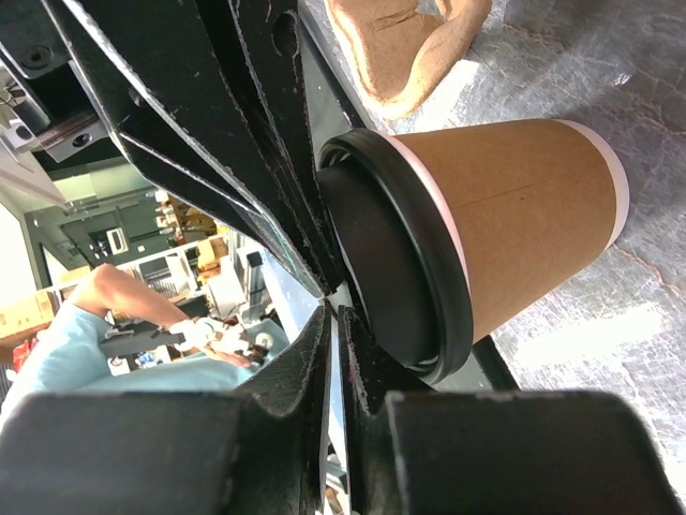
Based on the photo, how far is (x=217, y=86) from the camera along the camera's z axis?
0.090 meters

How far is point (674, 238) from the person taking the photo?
5.63 inches

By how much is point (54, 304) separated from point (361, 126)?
3616 mm

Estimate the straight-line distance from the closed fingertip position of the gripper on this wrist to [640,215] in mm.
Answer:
116

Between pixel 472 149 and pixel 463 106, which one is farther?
pixel 463 106

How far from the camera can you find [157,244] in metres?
4.567

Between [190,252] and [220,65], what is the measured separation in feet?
12.847

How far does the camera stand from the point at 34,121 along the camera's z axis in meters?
0.121

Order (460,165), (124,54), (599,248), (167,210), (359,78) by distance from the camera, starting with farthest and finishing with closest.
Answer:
(167,210)
(359,78)
(599,248)
(460,165)
(124,54)

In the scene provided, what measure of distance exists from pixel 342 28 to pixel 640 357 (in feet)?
0.657

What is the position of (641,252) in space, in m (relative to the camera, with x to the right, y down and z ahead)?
(0.112, -0.002, 0.155)

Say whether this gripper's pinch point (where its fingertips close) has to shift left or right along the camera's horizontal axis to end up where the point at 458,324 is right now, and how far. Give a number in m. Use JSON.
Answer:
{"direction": "right", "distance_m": 0.033}

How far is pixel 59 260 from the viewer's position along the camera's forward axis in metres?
4.520

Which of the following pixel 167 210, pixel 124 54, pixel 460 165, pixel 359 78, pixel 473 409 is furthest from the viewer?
pixel 167 210

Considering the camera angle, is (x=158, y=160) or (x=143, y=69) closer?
(x=143, y=69)

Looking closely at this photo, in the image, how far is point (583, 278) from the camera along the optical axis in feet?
0.594

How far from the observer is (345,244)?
4.54 inches

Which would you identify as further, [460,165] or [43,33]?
[460,165]

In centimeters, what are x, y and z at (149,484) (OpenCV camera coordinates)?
(-1.5, 1.8, 3.2)

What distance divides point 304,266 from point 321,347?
0.031m

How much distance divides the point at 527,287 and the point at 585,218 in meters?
0.035

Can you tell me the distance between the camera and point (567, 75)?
6.23 inches

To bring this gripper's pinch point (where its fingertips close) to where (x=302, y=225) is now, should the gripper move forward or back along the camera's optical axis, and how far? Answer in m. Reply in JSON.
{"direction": "back", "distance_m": 0.027}

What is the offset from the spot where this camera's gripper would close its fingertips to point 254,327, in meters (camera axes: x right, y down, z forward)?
(-0.225, 0.160, 0.949)

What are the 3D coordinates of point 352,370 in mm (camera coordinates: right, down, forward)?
(2, 25, 95)

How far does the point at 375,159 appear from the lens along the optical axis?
0.116m

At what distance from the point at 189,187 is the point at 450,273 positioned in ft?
0.300
